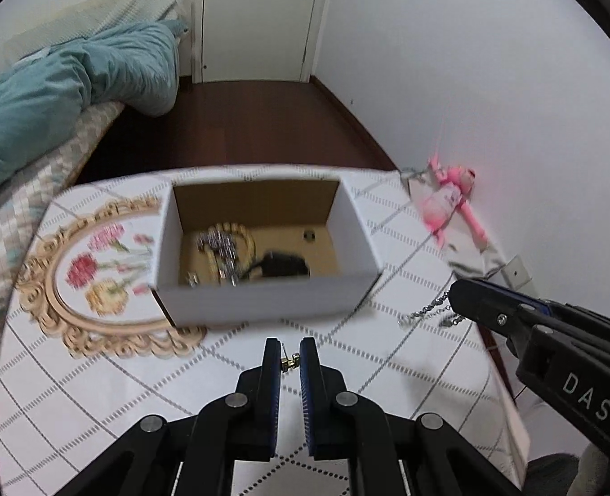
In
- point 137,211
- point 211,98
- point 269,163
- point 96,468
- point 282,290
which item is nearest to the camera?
point 96,468

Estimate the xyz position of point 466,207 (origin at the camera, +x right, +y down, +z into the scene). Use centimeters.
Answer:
(50.2, -13.3, 74.6)

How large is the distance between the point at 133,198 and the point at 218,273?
6.94 inches

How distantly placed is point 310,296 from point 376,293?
3.83 inches

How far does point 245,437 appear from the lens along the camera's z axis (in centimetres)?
5.8

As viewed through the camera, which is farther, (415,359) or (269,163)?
(269,163)

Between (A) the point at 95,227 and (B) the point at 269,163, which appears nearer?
(A) the point at 95,227

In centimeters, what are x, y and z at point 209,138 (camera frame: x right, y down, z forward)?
(-45.2, -54.1, 121.4)

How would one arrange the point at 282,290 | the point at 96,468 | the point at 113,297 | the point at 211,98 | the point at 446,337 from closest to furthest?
the point at 96,468
the point at 282,290
the point at 113,297
the point at 446,337
the point at 211,98

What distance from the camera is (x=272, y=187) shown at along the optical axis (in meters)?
0.275

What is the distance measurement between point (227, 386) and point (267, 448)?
168 mm

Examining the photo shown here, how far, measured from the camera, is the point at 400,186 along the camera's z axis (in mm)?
426

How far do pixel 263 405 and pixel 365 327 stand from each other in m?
0.206

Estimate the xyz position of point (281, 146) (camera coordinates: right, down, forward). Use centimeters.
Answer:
(-10.5, -48.2, 124.8)

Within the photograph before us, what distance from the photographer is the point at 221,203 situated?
0.897 ft

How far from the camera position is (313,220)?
12.68 inches

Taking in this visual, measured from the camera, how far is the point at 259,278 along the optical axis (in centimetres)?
26.9

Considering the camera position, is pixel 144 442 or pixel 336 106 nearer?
pixel 144 442

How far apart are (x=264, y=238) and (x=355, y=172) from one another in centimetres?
20.7

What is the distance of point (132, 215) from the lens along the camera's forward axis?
0.295 metres

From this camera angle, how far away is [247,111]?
1456 mm

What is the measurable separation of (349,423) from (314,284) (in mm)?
144

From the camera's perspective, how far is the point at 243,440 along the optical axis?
0.057 m
